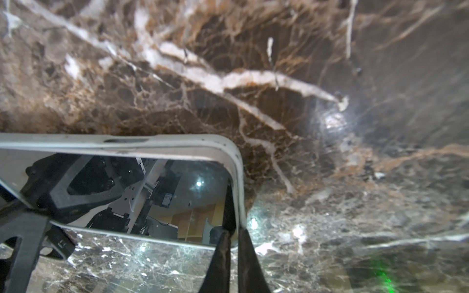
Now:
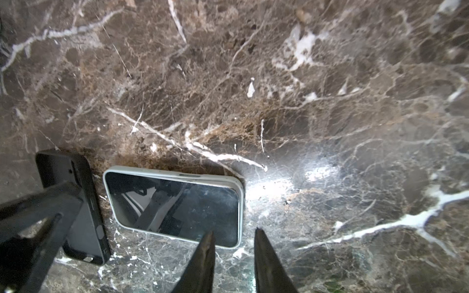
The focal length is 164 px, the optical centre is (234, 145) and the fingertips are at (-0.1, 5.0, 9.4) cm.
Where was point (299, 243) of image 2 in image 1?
[374, 239]
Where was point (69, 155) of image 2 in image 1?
out of view
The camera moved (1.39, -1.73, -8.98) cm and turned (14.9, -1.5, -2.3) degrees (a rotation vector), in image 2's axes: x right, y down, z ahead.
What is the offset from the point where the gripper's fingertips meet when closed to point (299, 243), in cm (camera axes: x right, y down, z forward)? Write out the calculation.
Match in image 1: (374, 239)
Lens distortion: small
Without the rotation = (374, 239) rotated by (-14.9, 1.5, 2.3) degrees = (410, 319)
Parallax in x = 410 - 299 = 111 px
Pixels from centre = 410 - 234 = 176 px
Depth = (focal length * move right - pixels from centre * move ahead) / parallax = (164 * 1.39 - 176 * (-8.98)) / 111 = (227.96 - (-1580.48)) / 111 = 1808.44 / 111 = 16.3 cm
Right of the camera ~ 6.4 cm
Down from the camera ~ 9.2 cm
From the fingertips = (right, down, depth) - fingertips = (6.4, 9.2, 16.3) - (-0.1, 5.0, 9.4) = (6.5, 4.2, 6.9) cm
Between the fingers? no
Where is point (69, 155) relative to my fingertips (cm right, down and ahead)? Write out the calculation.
Match in image 1: out of view, so can't triangulate
Depth by eye ~ 18.2 cm
Right of the camera = (x - centre x) * depth / focal length = (69 - 234) * 18.2 / 164 = -18.3 cm
Down from the camera = (y - centre y) * depth / focal length = (155 - 145) * 18.2 / 164 = 1.1 cm
From the fingertips = (right, down, depth) - fingertips = (-18.3, 1.1, 18.2) - (-0.1, 5.0, 9.4) = (-18.2, -3.9, 8.8) cm
Between the fingers? no
